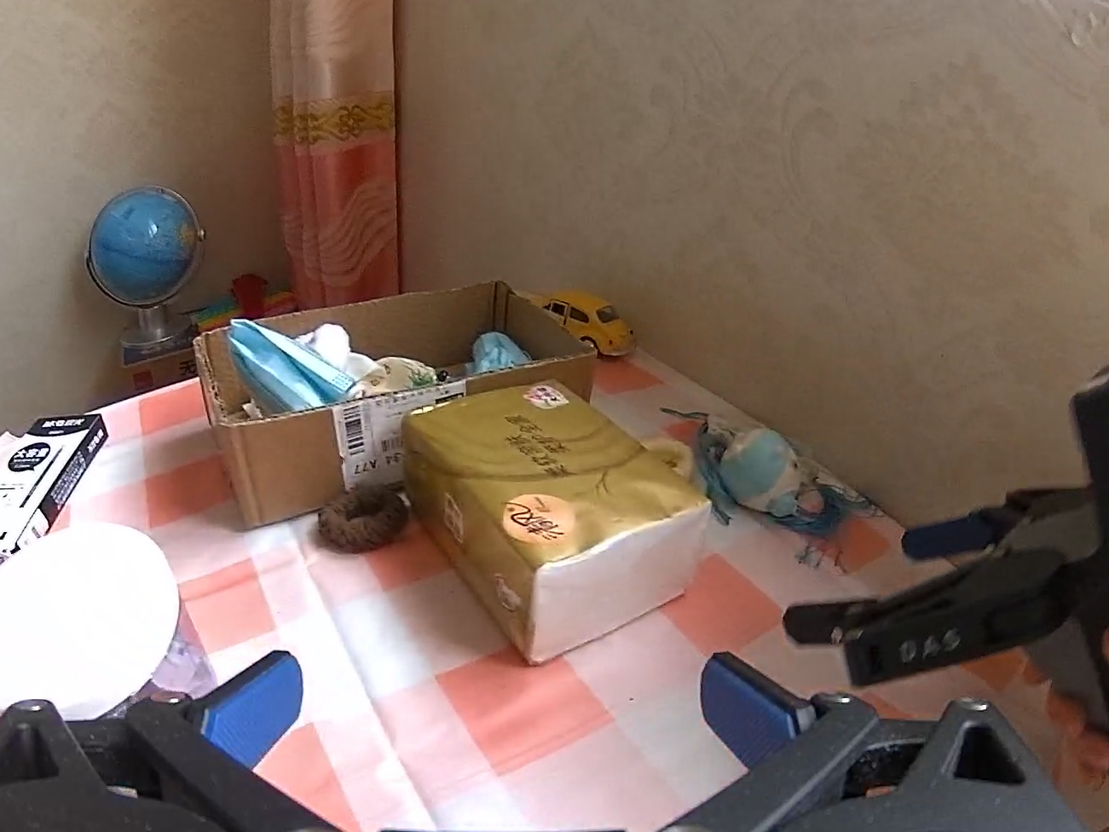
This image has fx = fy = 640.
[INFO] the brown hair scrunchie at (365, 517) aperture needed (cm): 5
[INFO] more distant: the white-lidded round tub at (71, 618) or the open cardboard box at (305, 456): open cardboard box
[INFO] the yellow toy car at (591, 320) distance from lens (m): 0.52
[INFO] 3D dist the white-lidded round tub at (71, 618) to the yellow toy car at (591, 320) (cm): 45
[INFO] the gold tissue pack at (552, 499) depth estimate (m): 0.27
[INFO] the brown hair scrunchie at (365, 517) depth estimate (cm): 35
